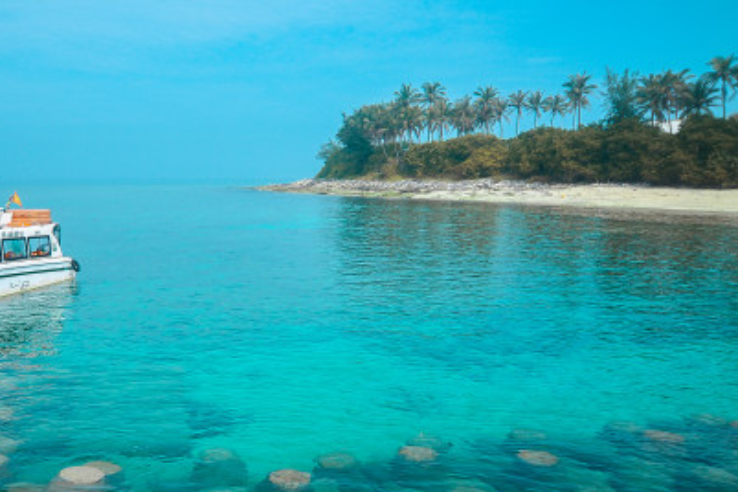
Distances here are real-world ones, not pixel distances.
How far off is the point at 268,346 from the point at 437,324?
6210mm

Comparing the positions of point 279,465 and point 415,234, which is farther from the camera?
point 415,234

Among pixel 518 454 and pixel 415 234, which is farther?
pixel 415 234

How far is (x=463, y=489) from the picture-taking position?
11.0 m

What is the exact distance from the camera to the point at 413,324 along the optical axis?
23.8 meters

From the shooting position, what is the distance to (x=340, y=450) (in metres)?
12.5

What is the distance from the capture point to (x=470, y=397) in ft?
52.6

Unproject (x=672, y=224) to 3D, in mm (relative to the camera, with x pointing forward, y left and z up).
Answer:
(59792, -23019, 1477)

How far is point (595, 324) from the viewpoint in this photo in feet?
79.0

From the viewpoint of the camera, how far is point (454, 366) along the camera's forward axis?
733 inches

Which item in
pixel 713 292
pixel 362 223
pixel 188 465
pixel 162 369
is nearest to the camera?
pixel 188 465

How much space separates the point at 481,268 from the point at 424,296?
8300 millimetres

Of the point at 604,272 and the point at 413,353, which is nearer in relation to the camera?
the point at 413,353

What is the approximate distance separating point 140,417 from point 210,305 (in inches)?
524

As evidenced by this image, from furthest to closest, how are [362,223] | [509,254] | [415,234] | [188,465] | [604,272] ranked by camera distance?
[362,223], [415,234], [509,254], [604,272], [188,465]

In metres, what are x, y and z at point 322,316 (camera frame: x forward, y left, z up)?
(24.88, 1.80, -2.58)

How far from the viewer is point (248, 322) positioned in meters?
23.7

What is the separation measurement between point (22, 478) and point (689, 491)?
10262 mm

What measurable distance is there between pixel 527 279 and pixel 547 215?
132 ft

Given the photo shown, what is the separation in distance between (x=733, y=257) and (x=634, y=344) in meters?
21.5

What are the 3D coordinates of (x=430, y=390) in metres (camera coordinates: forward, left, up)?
(16.46, -1.31, -3.37)

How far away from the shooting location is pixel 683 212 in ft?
239

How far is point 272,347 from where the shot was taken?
796 inches
